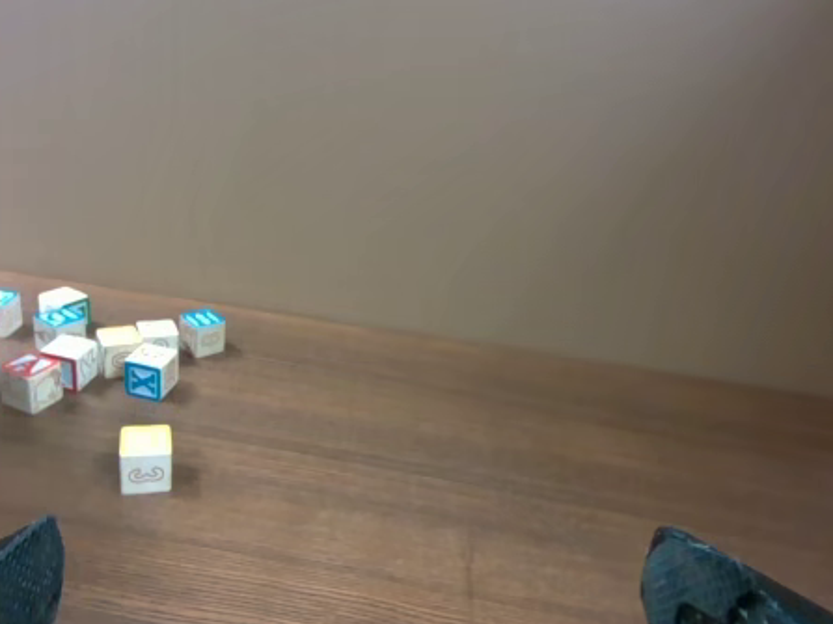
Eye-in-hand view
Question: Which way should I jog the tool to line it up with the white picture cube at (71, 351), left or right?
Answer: left

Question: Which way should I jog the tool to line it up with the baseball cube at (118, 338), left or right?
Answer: left

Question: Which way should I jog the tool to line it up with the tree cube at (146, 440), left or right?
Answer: left

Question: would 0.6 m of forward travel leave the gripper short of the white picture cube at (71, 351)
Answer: nope

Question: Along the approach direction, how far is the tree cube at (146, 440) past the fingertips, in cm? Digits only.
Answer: 23.4

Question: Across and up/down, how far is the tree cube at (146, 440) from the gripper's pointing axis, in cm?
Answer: 12.8 to the left / 14.0 down

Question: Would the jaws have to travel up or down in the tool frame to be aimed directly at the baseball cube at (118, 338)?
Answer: down

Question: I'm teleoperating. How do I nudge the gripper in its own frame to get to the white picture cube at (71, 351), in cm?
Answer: 21.3 to the left / 12.8 down / 33.1 forward

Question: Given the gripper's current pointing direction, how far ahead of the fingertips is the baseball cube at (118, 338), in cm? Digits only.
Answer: 36.2

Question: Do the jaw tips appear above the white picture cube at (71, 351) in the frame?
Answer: nope

